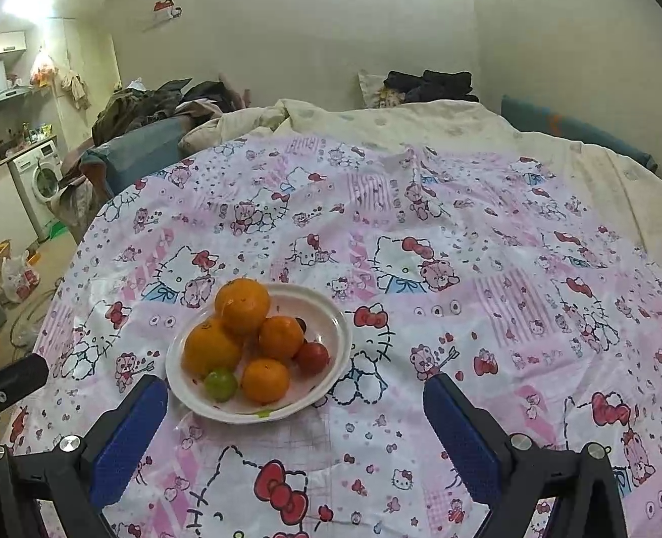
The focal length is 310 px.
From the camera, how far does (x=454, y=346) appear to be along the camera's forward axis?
300 mm

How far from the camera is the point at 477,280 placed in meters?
0.364

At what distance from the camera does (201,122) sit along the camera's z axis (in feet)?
2.948

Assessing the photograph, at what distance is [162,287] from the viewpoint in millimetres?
393

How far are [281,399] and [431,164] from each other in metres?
0.674

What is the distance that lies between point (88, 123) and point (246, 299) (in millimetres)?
3358

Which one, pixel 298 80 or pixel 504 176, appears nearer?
pixel 504 176

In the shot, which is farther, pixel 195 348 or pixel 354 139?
pixel 354 139

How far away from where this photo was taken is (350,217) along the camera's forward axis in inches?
20.42

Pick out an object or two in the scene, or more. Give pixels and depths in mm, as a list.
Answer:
- plate [338, 327]: 327 mm

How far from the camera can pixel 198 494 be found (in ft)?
0.620

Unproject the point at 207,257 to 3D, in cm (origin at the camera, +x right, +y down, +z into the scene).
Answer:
(-18.8, -2.0, 45.3)

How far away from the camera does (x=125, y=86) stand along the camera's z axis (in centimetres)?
121.7

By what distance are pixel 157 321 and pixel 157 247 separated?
0.577ft

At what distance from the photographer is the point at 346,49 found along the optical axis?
135.3 cm

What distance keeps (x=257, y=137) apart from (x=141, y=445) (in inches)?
35.23

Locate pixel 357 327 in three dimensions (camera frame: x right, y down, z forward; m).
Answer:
(0.030, 0.064, 0.340)

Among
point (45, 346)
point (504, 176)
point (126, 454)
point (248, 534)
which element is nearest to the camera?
point (126, 454)
